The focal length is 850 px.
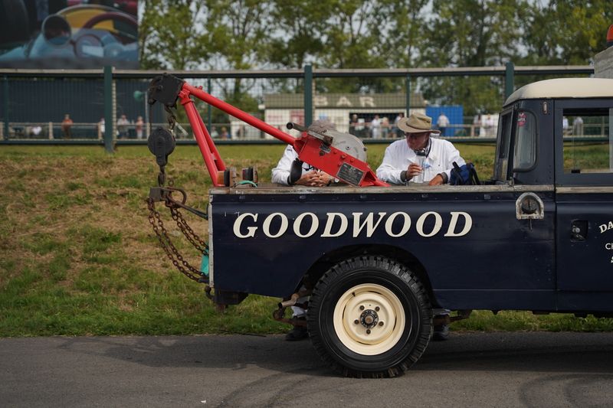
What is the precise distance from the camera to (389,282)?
21.8 feet

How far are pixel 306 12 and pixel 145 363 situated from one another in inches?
1452

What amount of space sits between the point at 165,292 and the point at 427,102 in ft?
26.1

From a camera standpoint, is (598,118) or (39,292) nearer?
(598,118)

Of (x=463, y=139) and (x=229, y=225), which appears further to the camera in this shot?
(x=463, y=139)

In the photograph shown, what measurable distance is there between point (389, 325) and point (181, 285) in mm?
4039

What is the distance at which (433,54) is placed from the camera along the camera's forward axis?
6159 cm

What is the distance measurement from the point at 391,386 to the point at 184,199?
93.2 inches

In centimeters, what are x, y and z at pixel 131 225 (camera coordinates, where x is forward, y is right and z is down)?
(1187, -243, 30)

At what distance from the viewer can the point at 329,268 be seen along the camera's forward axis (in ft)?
22.8

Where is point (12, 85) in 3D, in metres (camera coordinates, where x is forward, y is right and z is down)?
(14.75, -5.07, -2.05)

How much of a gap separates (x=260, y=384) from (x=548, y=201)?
8.51 ft

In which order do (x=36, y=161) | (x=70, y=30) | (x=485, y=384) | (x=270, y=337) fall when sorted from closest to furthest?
(x=485, y=384), (x=270, y=337), (x=36, y=161), (x=70, y=30)

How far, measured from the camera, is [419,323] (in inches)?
261

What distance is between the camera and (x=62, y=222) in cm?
1192

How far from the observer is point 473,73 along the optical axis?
1412 centimetres

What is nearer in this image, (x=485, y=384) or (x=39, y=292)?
(x=485, y=384)

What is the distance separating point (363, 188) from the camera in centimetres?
664

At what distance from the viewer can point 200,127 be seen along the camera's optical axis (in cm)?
744

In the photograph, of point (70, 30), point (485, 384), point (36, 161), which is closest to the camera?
point (485, 384)

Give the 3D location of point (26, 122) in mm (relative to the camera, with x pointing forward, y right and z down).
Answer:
(14930, -4894, -1433)

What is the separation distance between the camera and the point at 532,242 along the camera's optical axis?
21.4ft

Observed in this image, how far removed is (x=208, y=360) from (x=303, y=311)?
1.00 meters
